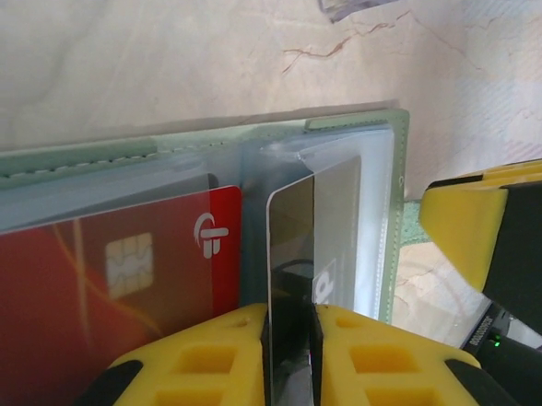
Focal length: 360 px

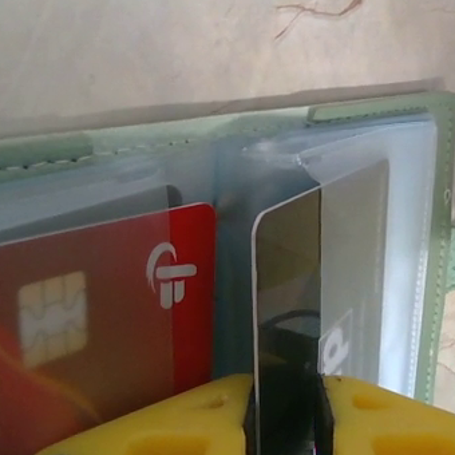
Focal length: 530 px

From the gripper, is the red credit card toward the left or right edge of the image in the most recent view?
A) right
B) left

B

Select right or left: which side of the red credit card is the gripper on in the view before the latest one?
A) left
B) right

B

